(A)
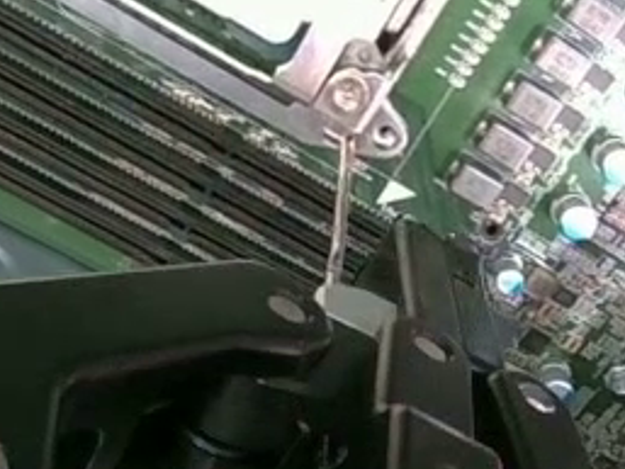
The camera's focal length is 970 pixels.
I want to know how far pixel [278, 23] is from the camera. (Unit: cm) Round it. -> The camera is separated from pixel [278, 23] by 20 cm.
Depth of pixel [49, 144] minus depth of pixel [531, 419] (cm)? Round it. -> With pixel [531, 419] set to zero depth, pixel [49, 144] sits at 10 cm.
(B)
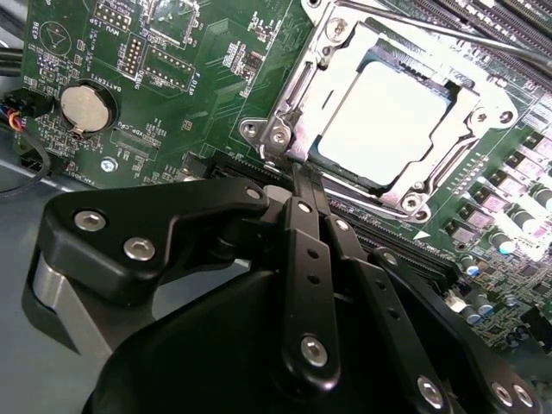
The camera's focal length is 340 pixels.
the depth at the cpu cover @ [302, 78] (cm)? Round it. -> The depth at the cpu cover @ [302, 78] is 13 cm.
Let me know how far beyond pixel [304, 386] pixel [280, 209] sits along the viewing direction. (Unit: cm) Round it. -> Subtracting the depth of pixel [304, 386] from that of pixel [280, 209] gives 6 cm.
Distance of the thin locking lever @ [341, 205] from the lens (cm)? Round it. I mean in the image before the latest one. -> In camera coordinates, the thin locking lever @ [341, 205] has a depth of 21 cm.
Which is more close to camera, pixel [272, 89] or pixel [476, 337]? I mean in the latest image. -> Pixel [272, 89] and pixel [476, 337] differ in depth, and the closer of them is pixel [476, 337].
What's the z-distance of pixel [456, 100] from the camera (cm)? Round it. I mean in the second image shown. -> In camera coordinates, pixel [456, 100] has a depth of 13 cm.
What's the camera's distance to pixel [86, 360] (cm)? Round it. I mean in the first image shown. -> The range from the camera to pixel [86, 360] is 9 cm.
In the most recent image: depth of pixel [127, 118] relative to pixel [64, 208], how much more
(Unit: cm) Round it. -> Behind pixel [64, 208], at a greater camera distance, sits pixel [127, 118], by 8 cm.
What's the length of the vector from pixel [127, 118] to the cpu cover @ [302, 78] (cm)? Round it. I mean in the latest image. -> In the real scene, pixel [127, 118] and the cpu cover @ [302, 78] are separated by 8 cm, point to point.
